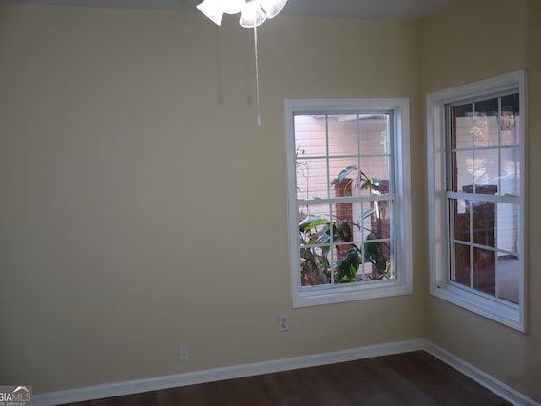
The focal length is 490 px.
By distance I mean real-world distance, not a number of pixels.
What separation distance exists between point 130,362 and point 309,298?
144 cm

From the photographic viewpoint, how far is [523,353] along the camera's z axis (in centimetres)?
312

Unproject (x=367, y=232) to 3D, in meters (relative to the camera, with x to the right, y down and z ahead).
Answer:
(0.83, 0.25, 4.21)

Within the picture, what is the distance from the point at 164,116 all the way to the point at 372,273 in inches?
84.9

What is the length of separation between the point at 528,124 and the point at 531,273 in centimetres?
91

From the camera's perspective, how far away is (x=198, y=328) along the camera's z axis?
374 cm

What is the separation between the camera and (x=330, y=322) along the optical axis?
400 cm

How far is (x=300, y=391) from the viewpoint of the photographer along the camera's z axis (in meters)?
3.54

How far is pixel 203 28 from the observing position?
142 inches

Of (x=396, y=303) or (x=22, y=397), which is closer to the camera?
(x=22, y=397)

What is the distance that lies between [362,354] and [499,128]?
2.06 metres

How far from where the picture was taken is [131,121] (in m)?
3.54

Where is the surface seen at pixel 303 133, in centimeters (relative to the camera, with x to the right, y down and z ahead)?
(27, -56, 400)

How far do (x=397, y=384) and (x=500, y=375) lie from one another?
0.70m

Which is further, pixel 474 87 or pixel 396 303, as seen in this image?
pixel 396 303

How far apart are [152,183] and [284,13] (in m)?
1.61

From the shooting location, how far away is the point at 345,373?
3.80 m

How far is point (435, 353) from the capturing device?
4.03 metres

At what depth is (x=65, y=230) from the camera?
347cm

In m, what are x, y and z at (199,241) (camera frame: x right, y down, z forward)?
(-0.54, 0.29, 3.71)

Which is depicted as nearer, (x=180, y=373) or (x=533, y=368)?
(x=533, y=368)
